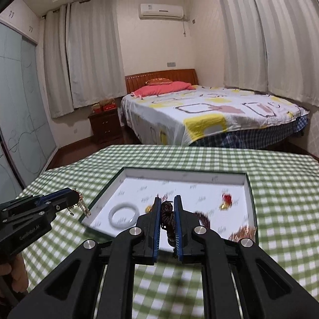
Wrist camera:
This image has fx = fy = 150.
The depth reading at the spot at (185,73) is 8.3 ft.
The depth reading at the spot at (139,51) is 7.1 ft.
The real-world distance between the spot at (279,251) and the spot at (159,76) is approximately 9.2 ft.
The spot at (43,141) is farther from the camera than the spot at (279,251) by 5.1 ft.
